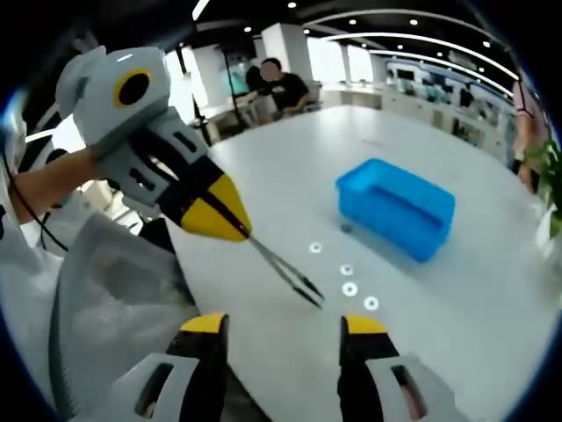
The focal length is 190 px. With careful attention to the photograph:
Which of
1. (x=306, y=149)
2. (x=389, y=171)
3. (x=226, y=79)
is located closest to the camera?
(x=389, y=171)

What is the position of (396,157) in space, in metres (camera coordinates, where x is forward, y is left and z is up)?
(0.397, -0.293, 0.171)

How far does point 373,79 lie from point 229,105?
4.171m

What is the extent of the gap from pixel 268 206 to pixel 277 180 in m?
0.083

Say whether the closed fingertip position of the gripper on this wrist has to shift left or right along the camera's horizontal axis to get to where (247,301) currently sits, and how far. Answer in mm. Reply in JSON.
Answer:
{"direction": "left", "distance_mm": 46}

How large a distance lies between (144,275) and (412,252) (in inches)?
14.48

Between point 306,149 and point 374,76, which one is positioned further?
point 374,76

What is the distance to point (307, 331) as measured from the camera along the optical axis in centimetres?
16.5

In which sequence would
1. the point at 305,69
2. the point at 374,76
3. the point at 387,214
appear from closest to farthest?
1. the point at 387,214
2. the point at 305,69
3. the point at 374,76

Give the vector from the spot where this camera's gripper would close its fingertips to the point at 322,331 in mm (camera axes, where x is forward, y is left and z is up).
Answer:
(37, -36, -47)

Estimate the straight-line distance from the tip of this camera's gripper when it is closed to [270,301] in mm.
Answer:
78

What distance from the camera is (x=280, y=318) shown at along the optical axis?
0.180 metres

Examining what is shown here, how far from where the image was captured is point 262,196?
0.344 metres

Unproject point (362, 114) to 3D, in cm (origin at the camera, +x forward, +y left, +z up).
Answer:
(76.1, -39.7, 54.9)

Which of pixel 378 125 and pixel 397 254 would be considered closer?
pixel 397 254

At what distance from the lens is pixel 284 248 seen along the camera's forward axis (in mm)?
249

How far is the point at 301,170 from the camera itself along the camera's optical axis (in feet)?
1.289

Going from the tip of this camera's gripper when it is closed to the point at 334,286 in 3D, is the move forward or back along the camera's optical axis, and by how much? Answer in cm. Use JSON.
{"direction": "forward", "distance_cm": 7.2}

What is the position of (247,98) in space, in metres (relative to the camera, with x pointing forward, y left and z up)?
(1.886, 0.446, 1.534)

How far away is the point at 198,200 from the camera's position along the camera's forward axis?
11.7cm

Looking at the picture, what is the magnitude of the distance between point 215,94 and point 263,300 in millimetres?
4382

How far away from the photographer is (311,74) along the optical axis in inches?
115.75

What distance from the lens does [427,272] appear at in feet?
0.590

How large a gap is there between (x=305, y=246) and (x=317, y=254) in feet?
0.068

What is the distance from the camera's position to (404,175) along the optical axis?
25.6 cm

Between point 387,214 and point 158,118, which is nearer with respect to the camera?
point 158,118

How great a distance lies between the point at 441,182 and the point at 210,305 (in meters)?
0.501
